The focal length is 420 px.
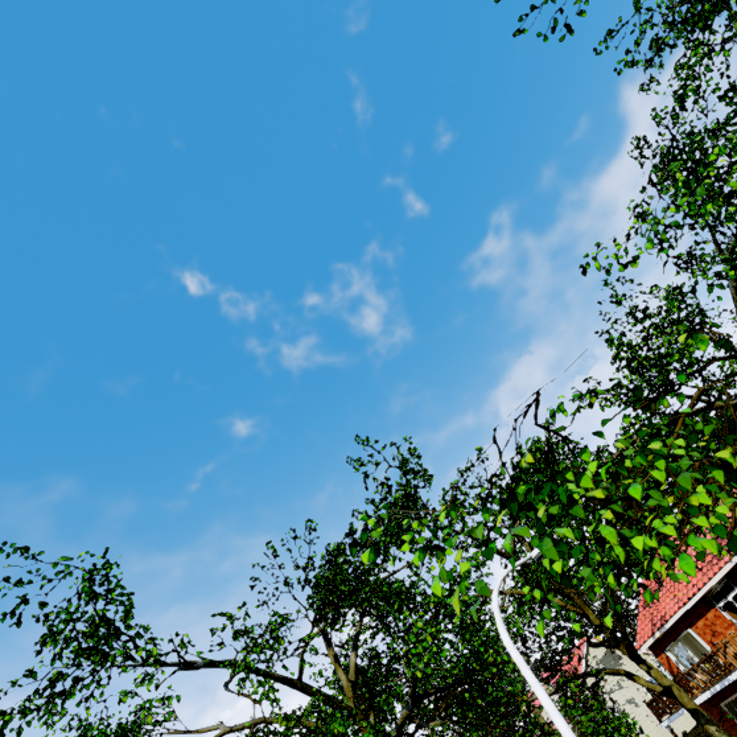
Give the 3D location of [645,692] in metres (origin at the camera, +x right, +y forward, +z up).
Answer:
(20.64, 30.97, -23.99)

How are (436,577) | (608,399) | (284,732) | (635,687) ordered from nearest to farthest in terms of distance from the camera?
(436,577) → (284,732) → (608,399) → (635,687)

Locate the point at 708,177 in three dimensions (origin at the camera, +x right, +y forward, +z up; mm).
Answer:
(4136, 4922, 2317)

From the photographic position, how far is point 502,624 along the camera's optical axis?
9090 mm

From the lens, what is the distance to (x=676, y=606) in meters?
23.1

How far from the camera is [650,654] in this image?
3295 centimetres

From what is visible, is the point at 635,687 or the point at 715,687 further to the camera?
the point at 635,687

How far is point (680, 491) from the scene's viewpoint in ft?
9.63

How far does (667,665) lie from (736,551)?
32.4 m

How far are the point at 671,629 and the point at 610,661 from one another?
1131 cm

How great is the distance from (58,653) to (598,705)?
49.8ft

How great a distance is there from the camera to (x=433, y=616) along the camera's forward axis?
9977mm

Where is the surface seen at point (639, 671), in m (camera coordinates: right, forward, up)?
(20.97, 32.05, -23.22)

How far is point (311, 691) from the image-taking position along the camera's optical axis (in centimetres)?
1388

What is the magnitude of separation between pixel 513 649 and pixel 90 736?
12.4 metres

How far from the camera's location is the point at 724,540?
68.9 ft

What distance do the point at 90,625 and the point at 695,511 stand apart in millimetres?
12224

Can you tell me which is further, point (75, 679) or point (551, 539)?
point (75, 679)

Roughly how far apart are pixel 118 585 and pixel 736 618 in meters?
28.2

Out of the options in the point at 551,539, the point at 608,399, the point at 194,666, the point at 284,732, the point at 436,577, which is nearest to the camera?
the point at 551,539

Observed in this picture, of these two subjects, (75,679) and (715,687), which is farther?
(715,687)

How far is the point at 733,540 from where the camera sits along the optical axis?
2262mm

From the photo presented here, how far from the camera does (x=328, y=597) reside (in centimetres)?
1412
